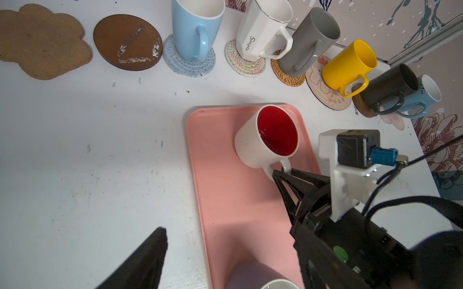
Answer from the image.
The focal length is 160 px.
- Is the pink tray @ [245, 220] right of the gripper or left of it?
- My answer: right.
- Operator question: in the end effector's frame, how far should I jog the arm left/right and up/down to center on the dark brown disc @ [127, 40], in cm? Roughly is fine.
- The gripper should go 18cm to the left and 11cm up.
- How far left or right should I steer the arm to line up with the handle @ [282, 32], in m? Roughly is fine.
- Roughly 0.10m to the right.
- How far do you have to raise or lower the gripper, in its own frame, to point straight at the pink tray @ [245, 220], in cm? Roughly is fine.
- In the tool frame, the vertical correction needed to align with the pink tray @ [245, 220] is 15cm down.
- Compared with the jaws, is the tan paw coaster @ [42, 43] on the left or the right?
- Left, no doubt.
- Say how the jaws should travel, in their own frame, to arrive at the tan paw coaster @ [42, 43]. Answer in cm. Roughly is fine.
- The hand-frame displacement from the fingertips to the tan paw coaster @ [42, 43] is 29cm to the left, 10cm up and 23cm forward.
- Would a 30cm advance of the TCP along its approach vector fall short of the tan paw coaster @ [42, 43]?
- Nope
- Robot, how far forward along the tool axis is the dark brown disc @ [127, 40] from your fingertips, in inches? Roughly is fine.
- 11in or so.
